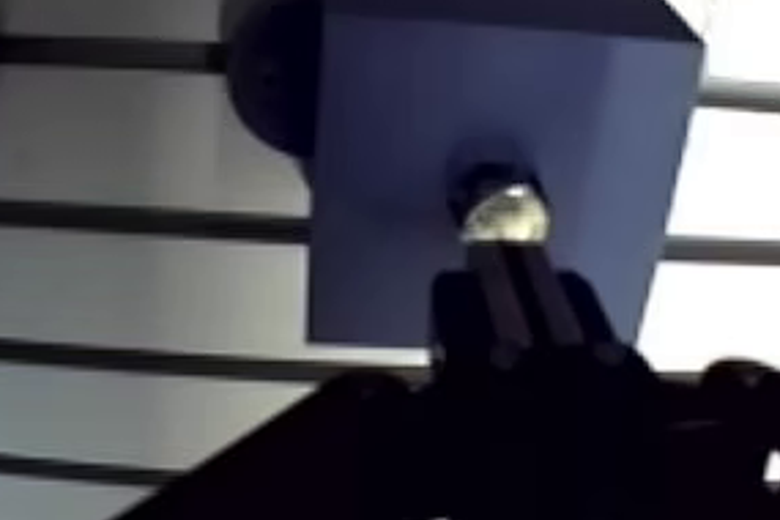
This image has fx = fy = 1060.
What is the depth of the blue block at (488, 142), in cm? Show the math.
Actual span ≈ 7.3 cm
Opposite edges: (317, 136), (680, 150)
Apparent span = √((680 - 317)² + (150 - 136)²) = 363 px
Depth = focal length · actual span / apparent span = 1060 · 7.3 / 363 = 21.3 cm
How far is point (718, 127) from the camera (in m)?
0.277
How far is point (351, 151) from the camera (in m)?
0.204
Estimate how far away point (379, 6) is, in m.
0.198
